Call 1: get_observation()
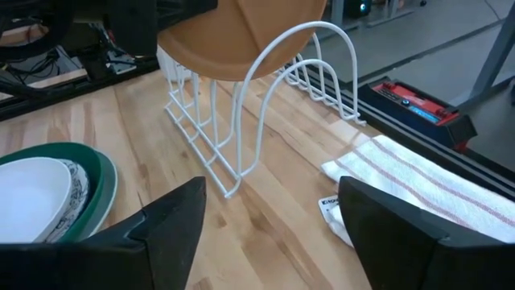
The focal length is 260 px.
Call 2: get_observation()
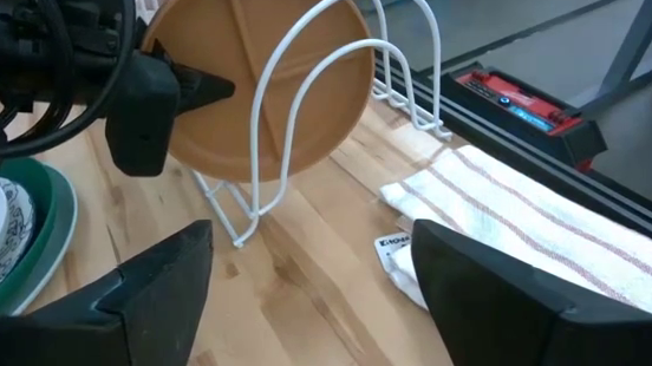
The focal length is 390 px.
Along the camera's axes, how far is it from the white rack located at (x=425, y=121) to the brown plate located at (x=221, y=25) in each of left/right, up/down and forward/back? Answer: left by 20.1 centimetres, up by 4.9 centimetres and back by 15.2 centimetres
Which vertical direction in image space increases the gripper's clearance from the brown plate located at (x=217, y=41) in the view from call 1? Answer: down
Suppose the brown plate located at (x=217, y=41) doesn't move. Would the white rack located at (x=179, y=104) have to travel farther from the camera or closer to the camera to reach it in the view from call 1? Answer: closer
